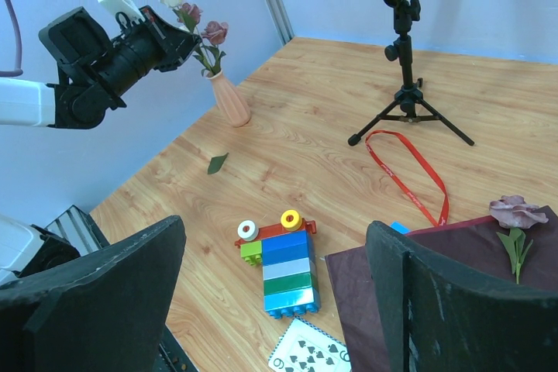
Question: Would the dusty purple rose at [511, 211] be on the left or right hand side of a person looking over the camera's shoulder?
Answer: right

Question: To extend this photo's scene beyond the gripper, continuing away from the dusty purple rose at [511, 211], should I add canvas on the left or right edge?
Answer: left

